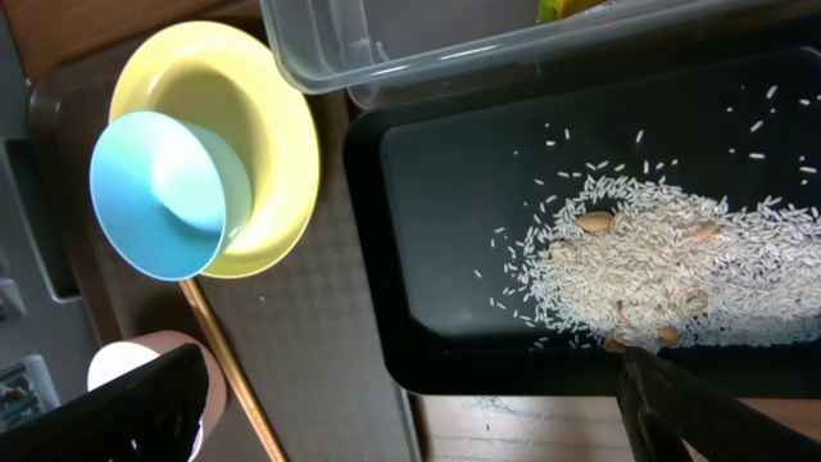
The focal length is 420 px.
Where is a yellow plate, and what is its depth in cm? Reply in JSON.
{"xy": [200, 76], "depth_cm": 31.0}
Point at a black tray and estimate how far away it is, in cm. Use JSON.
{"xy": [440, 179], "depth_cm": 28.0}
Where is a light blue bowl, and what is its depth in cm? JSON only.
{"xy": [169, 175], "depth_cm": 33.8}
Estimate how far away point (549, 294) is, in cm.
27.6
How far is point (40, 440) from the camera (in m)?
0.056
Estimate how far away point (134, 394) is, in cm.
7.2
